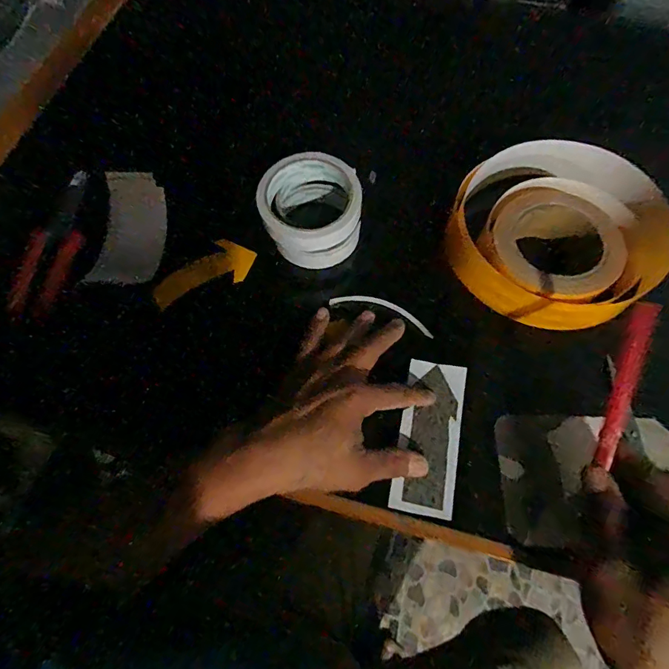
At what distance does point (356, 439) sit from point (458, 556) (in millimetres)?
858

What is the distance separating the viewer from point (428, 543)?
1.066 meters

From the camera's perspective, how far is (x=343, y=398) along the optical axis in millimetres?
340

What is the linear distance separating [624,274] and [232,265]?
0.358 meters

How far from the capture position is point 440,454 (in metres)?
0.383

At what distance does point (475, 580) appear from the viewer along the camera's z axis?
103.2cm

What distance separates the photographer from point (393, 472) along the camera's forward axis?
1.181ft

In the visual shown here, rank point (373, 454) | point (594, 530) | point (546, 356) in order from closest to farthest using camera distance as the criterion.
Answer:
point (594, 530) → point (373, 454) → point (546, 356)

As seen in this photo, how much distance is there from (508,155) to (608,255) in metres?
0.137

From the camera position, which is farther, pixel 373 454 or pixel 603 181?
pixel 603 181

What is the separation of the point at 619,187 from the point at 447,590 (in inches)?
36.72

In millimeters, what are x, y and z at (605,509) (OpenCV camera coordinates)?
(172, 111, 296)

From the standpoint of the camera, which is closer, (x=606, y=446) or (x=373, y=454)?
(x=606, y=446)

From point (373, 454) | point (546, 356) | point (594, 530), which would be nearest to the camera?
point (594, 530)

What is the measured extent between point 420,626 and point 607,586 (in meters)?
0.866

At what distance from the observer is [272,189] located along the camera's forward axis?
0.421 m

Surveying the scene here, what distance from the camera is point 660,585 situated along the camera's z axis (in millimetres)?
261

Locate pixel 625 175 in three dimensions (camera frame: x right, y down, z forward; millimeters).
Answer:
(270, -148, 415)

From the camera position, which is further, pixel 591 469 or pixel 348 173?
pixel 348 173

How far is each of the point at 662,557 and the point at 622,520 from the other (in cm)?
2.6

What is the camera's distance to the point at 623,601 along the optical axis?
0.883ft

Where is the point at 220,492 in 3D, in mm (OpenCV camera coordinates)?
(-79, 109, 313)

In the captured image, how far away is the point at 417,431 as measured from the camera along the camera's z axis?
39.1 centimetres
